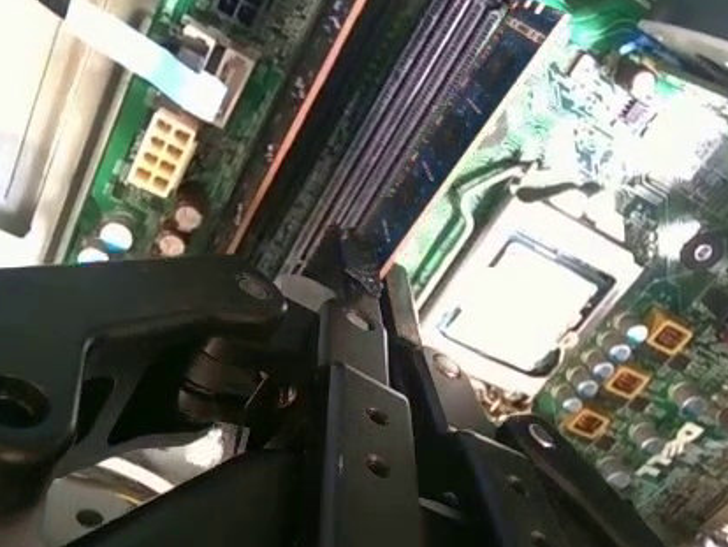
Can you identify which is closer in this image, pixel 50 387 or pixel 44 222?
pixel 50 387

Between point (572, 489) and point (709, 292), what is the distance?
124mm

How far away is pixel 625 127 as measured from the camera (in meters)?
0.18

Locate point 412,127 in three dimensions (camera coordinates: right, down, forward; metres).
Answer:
(0.011, -0.034, 0.165)

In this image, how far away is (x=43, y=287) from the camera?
8.6 cm

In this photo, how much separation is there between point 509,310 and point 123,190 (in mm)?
108

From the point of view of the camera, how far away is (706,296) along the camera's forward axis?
0.21 meters

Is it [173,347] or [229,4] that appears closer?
[173,347]

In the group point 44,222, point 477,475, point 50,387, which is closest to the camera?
point 50,387

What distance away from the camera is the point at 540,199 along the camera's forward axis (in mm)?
185

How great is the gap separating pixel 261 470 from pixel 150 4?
126mm

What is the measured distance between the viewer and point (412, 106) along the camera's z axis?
0.16 meters

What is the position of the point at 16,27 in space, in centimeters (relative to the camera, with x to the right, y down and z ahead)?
(-8.6, -6.1, 17.1)

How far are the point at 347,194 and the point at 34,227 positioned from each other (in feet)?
0.29

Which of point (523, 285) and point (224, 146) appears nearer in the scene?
point (224, 146)

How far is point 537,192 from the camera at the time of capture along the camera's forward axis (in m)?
0.18

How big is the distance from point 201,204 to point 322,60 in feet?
0.16

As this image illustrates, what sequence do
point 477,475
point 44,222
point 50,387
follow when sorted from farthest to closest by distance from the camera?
point 44,222 → point 477,475 → point 50,387

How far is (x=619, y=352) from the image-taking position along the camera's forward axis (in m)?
0.20

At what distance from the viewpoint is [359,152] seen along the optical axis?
0.17m

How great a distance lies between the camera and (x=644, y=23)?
0.470 ft

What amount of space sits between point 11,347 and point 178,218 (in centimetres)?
9.6

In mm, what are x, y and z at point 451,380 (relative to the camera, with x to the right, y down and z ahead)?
(15, 19, 124)
